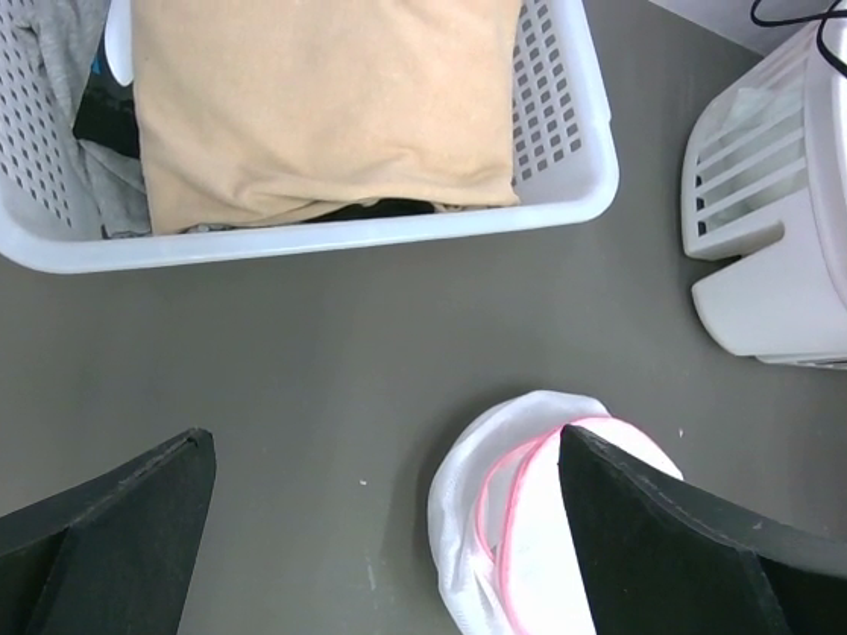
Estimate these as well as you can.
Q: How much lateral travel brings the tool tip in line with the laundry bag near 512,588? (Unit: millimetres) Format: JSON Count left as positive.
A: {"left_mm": -77}
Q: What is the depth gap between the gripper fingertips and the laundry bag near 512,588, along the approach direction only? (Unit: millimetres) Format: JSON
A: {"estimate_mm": 44}
